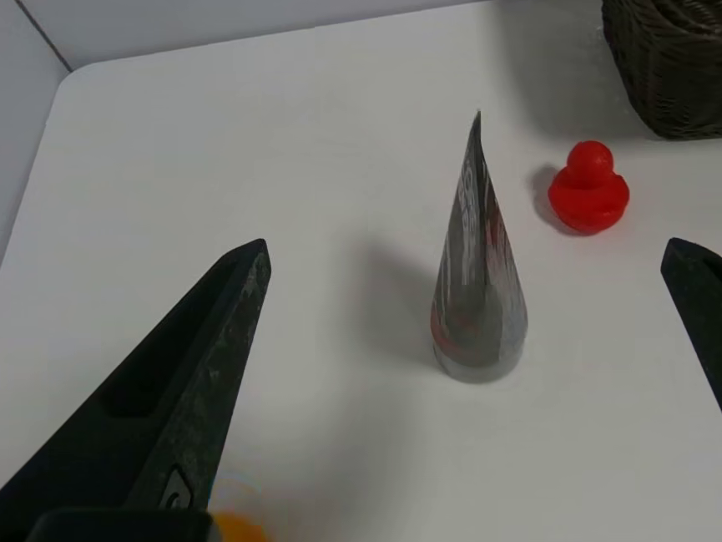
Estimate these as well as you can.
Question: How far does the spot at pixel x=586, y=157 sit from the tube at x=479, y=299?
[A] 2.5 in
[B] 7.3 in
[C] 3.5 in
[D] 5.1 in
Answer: [D] 5.1 in

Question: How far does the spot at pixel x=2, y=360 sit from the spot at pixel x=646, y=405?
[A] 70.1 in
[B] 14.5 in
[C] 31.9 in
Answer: [B] 14.5 in

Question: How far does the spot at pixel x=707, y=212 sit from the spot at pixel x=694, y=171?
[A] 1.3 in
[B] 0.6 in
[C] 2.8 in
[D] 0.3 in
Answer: [A] 1.3 in

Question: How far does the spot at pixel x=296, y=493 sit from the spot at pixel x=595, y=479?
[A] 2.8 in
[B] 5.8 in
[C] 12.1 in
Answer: [B] 5.8 in

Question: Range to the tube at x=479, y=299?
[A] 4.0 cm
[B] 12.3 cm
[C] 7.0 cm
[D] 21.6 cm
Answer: [D] 21.6 cm

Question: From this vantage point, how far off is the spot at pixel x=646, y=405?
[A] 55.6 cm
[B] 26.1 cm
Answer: [B] 26.1 cm

